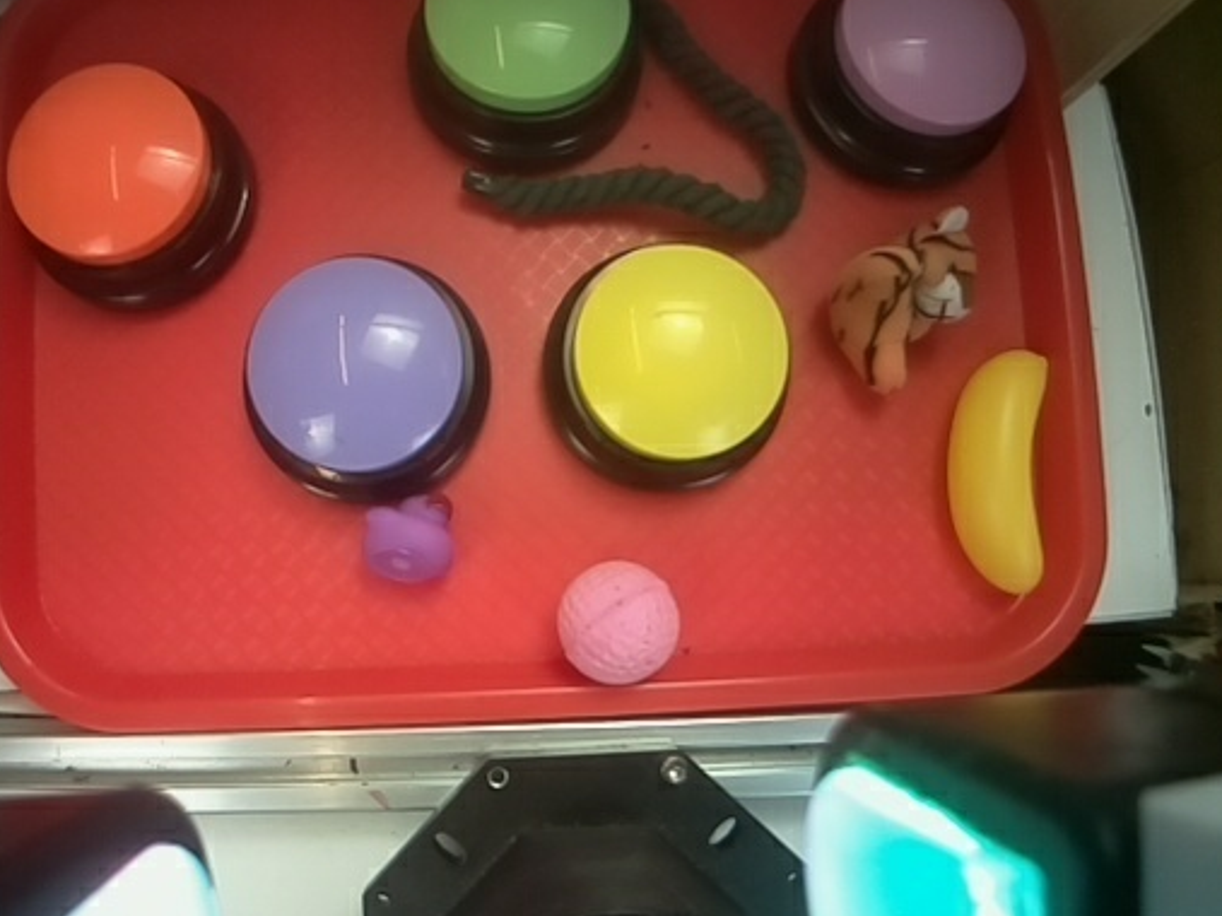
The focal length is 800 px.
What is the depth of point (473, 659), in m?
0.292
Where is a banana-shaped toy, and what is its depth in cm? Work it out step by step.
Location: (996, 468)
Opposite edges: (993, 586), (999, 354)
Size in the image = sqrt((999 - 993)^2 + (586 - 354)^2) = 232 px
Actual size ≈ 8.6 cm
Depth = focal length * actual size / size in the image = 800 * 8.6 / 232 = 29.7 cm
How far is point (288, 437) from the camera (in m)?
0.265
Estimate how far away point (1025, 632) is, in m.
0.286
